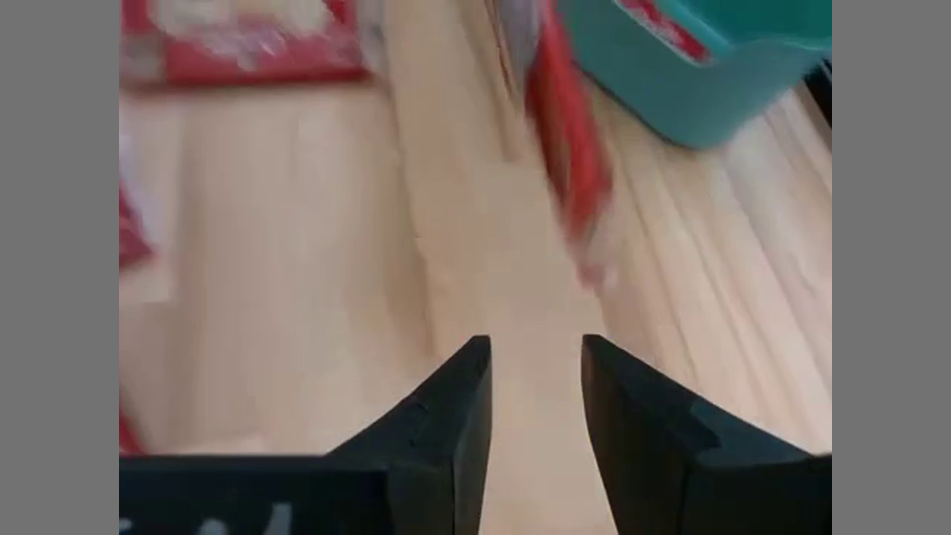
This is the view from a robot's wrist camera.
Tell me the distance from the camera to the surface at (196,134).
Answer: 31.7 centimeters
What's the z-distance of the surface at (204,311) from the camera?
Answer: 27.0 centimeters
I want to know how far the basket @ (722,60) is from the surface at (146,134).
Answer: 37.3 centimeters
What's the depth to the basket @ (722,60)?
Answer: 30.4 centimeters
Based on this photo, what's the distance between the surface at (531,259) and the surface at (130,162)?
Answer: 25.4 centimeters
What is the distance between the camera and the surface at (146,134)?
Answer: 31.2 centimeters
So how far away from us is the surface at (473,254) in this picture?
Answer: 31.1 centimeters
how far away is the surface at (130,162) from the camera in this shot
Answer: 29.8 centimeters
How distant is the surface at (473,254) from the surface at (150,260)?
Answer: 18.5 centimeters
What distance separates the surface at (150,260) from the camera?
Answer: 27.8 centimeters
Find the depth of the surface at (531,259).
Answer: 31.6 centimeters
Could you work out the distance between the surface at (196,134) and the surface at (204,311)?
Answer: 12.4 centimeters
